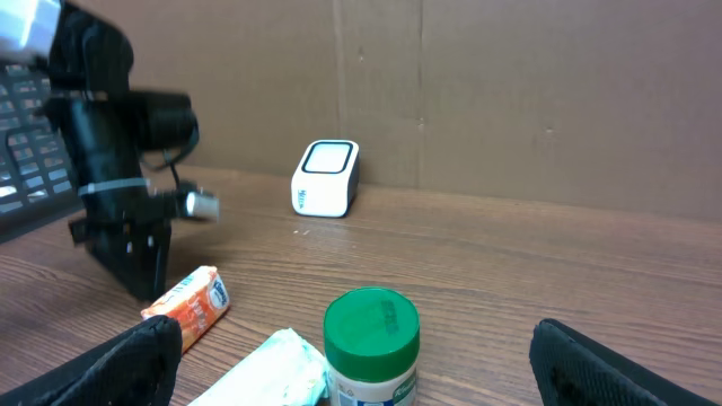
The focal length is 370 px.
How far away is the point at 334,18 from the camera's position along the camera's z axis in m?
0.593

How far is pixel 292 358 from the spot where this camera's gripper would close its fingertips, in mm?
216

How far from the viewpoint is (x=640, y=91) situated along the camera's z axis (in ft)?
1.564

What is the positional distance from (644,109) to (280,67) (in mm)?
569

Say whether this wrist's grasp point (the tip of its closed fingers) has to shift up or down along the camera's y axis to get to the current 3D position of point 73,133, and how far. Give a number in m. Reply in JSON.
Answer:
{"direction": "up", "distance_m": 0.098}

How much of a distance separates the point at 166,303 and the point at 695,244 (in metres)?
0.607

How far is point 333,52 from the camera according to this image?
24.24 inches

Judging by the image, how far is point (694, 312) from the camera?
350mm

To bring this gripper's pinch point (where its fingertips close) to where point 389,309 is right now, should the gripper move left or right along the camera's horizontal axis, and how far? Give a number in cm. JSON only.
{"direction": "right", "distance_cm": 2.3}

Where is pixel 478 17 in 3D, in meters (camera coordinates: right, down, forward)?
(0.171, -0.260, 0.514)

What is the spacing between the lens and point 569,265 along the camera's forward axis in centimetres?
42.6

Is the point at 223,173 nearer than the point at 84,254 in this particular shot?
No

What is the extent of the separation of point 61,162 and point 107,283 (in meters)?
0.288

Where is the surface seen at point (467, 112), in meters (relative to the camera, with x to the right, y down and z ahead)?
(0.171, -0.139, 0.570)

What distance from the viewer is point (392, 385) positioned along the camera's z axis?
9.14 inches

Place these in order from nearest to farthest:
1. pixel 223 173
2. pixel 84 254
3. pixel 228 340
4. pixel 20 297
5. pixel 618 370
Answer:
pixel 618 370 < pixel 228 340 < pixel 20 297 < pixel 84 254 < pixel 223 173

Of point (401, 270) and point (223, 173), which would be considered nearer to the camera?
point (401, 270)

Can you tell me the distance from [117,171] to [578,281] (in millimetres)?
490

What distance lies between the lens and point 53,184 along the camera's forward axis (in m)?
0.586

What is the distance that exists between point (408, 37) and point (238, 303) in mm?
449

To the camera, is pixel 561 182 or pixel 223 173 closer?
pixel 561 182

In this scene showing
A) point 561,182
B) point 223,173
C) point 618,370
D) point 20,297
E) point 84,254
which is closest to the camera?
point 618,370

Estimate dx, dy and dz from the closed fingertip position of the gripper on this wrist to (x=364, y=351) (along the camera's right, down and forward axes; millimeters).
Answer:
(5, 57, 130)

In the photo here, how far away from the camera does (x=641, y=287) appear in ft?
1.264

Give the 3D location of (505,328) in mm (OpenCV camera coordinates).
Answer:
(140, 120, 344)

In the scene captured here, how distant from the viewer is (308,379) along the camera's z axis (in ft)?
0.881

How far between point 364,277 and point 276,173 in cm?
41.1
